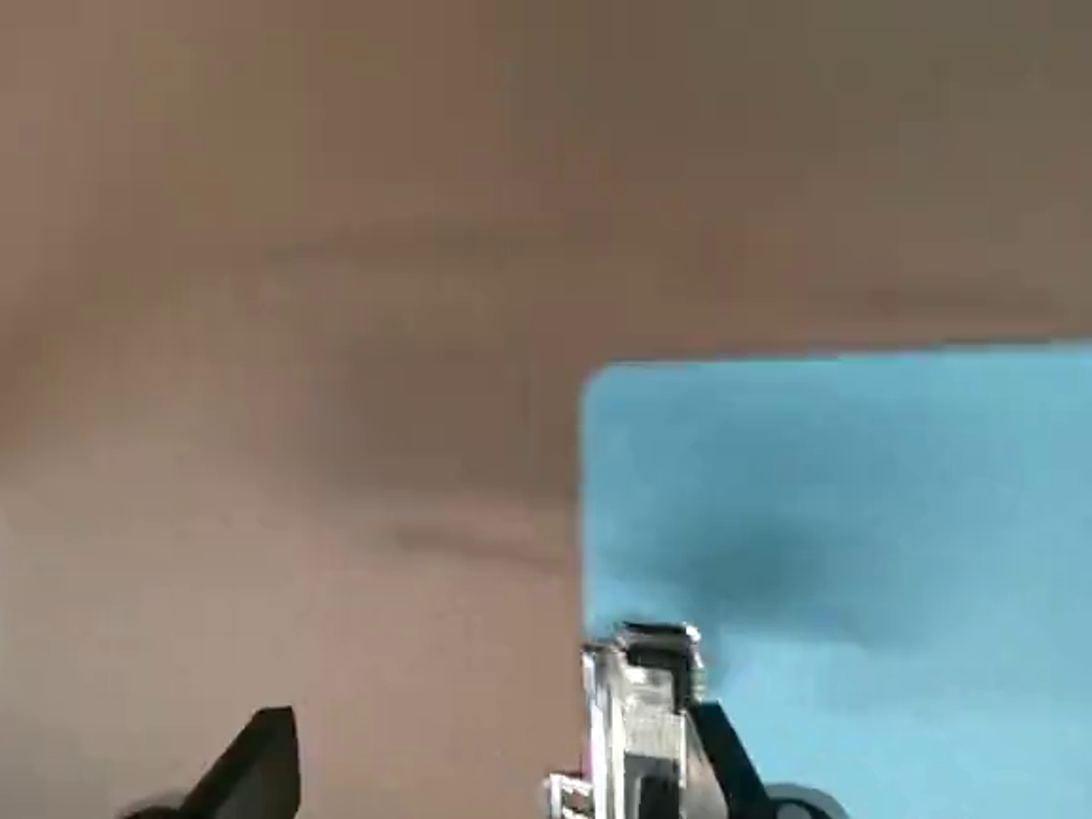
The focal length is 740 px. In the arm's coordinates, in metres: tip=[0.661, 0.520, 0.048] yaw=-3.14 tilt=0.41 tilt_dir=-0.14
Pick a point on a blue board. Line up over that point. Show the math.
Blue board: at (895, 539)
Where the gripper would land: (565, 658)
Gap right in the picture: about 0.078 m
Gap up in the picture: about 0.036 m
Picture right, in the arm's axes = (cos(yaw), sin(yaw)) = (cos(-3.14), sin(-3.14)) = (-1.000, -0.002)
Picture up, in the arm's axes = (-sin(yaw), cos(yaw)) = (0.002, -1.000)
Move = gap right * picture right + gap up * picture up = 0.078 * (-1.000, -0.002) + 0.036 * (0.002, -1.000) = (-0.078, -0.036) m
Goal = tip + move = (0.661, 0.520) + (-0.078, -0.036) = (0.583, 0.484) m
Length of the move = sqrt((-0.078)^2 + (-0.036)^2) = 0.086 m
Already lined up (within 0.02 m)? 0.086 >= 0.02, so no
